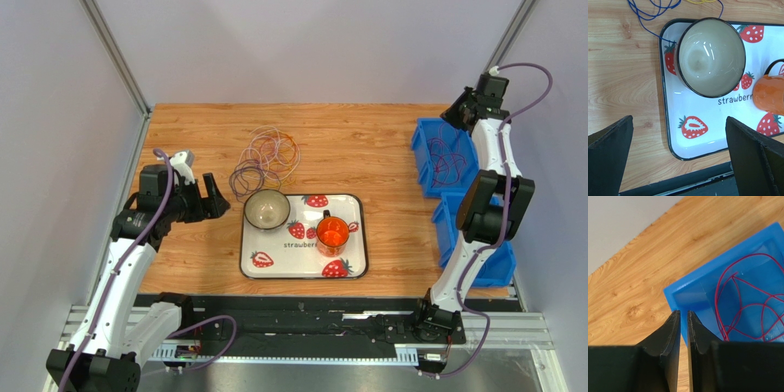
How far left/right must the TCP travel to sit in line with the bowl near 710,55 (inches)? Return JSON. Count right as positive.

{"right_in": 2.2}

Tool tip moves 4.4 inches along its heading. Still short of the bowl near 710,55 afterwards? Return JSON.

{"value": true}

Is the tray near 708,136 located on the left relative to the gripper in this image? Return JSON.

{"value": false}

